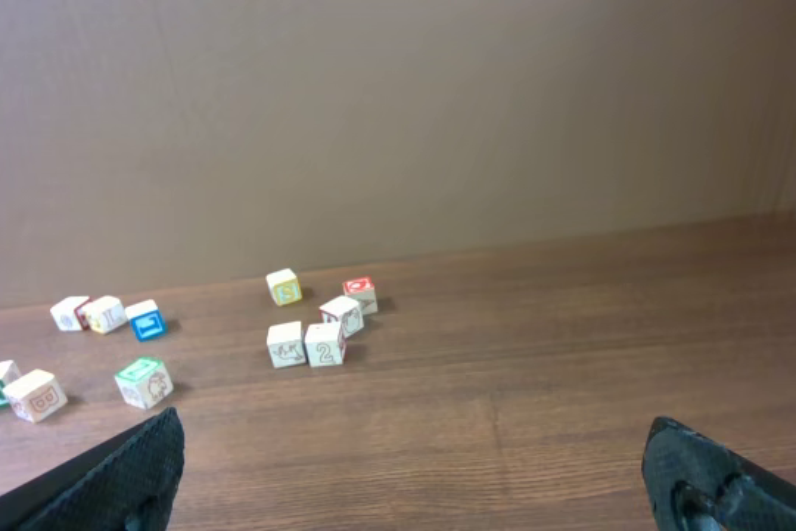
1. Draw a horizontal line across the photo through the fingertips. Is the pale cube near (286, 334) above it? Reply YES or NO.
YES
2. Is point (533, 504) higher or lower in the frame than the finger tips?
lower
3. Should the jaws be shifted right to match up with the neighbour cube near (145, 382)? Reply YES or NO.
NO
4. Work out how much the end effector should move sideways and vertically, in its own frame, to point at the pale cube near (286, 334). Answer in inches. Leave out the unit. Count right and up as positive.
-4.7, -6.8
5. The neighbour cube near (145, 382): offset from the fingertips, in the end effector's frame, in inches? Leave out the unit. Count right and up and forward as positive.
-9.1, -7.5, 10.0
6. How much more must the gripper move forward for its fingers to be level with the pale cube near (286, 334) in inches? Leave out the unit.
12.0
